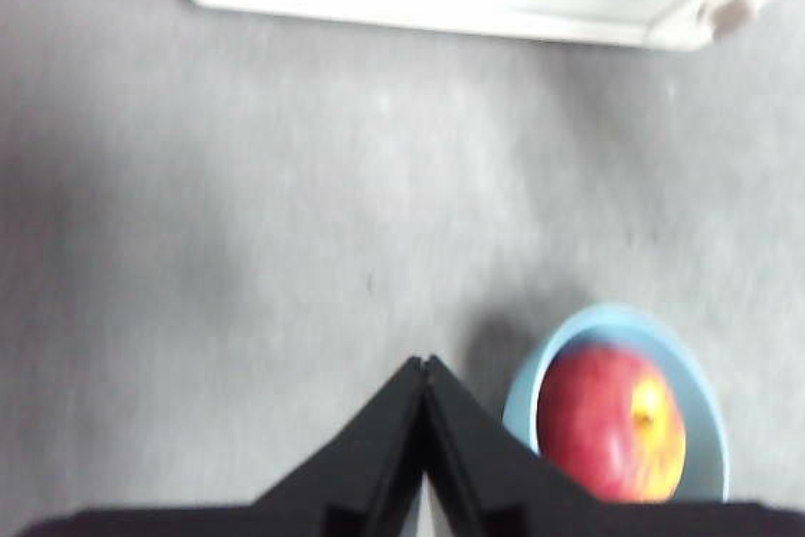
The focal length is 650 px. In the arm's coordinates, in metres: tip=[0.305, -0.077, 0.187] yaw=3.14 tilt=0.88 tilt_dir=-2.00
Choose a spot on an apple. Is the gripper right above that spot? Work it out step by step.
Apple: at (608, 416)
Spot straight below the gripper: (236, 478)
Error right in the image: about 0.145 m
Error up in the image: about 0.024 m
Image right, in the arm's axes = (cos(yaw), sin(yaw)) = (cos(3.14), sin(3.14)) = (-1.000, 0.002)
Image up, in the arm's axes = (-sin(yaw), cos(yaw)) = (-0.002, -1.000)
Move = error right * image right + error up * image up = 0.145 * (-1.000, 0.002) + 0.024 * (-0.002, -1.000) = (-0.145, -0.024) m
New position = tip + move = (0.305, -0.077) + (-0.145, -0.024) = (0.160, -0.101) m
Length of the move = sqrt((-0.145)^2 + (-0.024)^2) = 0.147 m
Lined up (within 0.02 m)? 0.147 >= 0.02, so no
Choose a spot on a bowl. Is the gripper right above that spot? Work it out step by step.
Bowl: at (615, 324)
Spot straight below the gripper: (236, 478)
Error right in the image: about 0.170 m
Error up in the image: about 0.073 m
Image right, in the arm's axes = (cos(yaw), sin(yaw)) = (cos(3.14), sin(3.14)) = (-1.000, 0.002)
Image up, in the arm's axes = (-sin(yaw), cos(yaw)) = (-0.002, -1.000)
Move = error right * image right + error up * image up = 0.170 * (-1.000, 0.002) + 0.073 * (-0.002, -1.000) = (-0.170, -0.073) m
New position = tip + move = (0.305, -0.077) + (-0.170, -0.073) = (0.135, -0.150) m
Length of the move = sqrt((-0.170)^2 + (-0.073)^2) = 0.185 m
Lined up (within 0.02 m)? 0.185 >= 0.02, so no
